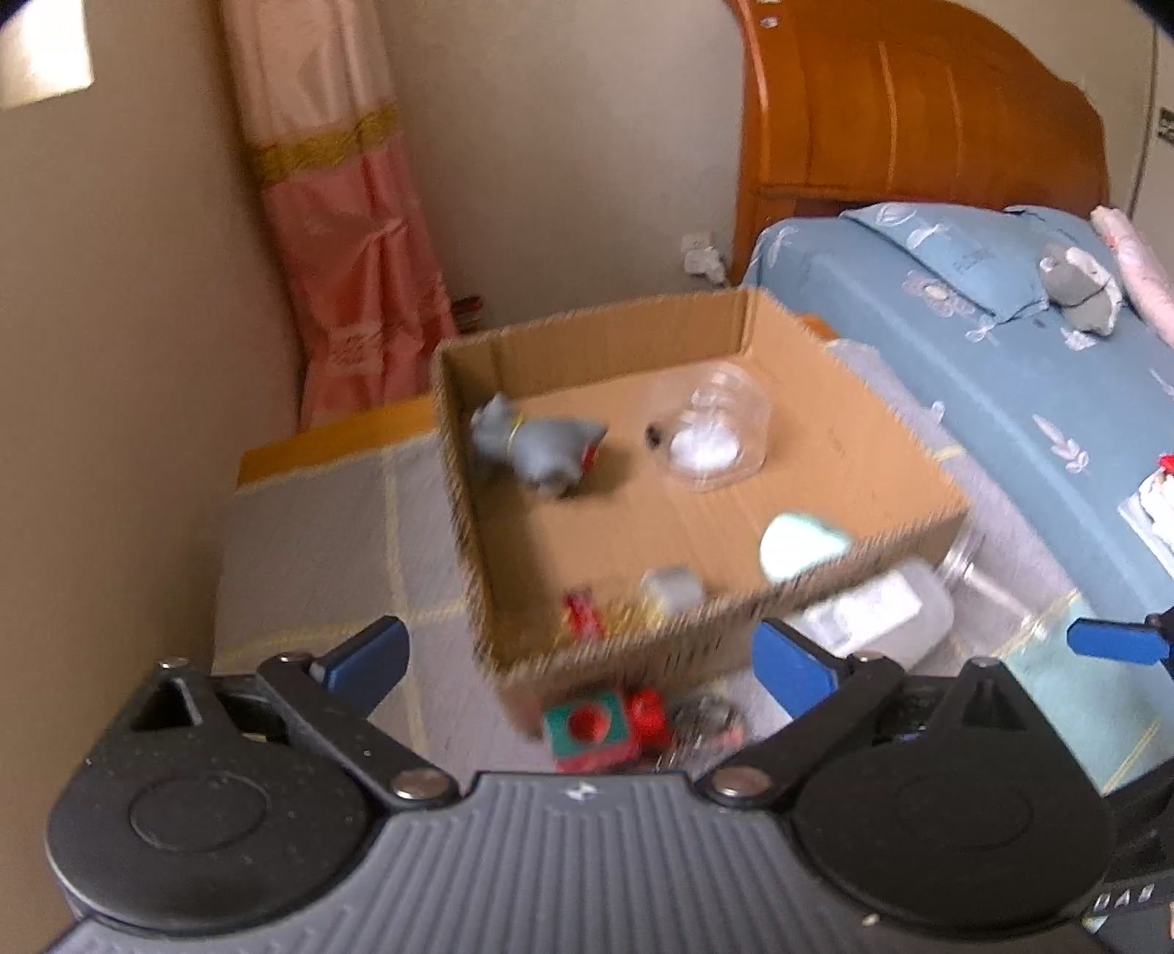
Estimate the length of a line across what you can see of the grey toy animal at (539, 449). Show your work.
Actual size ≈ 7.5 cm
Edges: (470, 428), (592, 465)
Apparent size = √((592 - 470)² + (465 - 428)²) = 127 px
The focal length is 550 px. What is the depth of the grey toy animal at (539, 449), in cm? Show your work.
Distance from the camera = focal length · actual size / apparent size = 550 · 7.5 / 127 = 32.5 cm
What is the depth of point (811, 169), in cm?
91.8
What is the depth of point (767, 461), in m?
0.342
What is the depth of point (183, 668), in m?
0.077
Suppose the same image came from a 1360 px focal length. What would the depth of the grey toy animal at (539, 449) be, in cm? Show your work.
Distance from the camera = focal length · actual size / apparent size = 1360 · 7.5 / 127 = 80.3 cm
